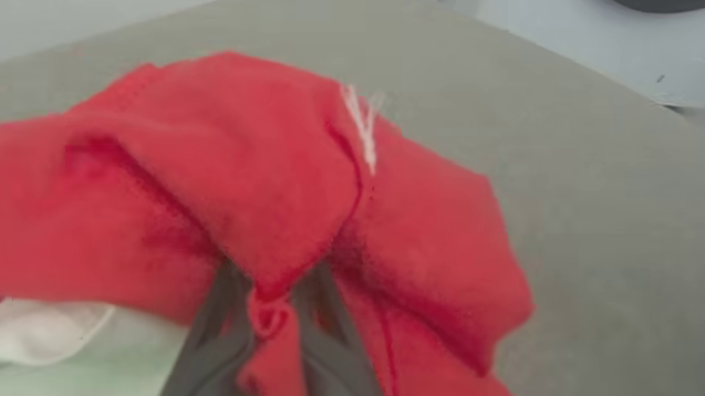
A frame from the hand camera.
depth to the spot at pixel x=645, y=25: 112.1 centimeters
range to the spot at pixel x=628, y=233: 32.7 centimeters
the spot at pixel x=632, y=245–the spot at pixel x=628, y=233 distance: 0.9 centimeters
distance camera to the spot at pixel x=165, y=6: 59.8 centimeters
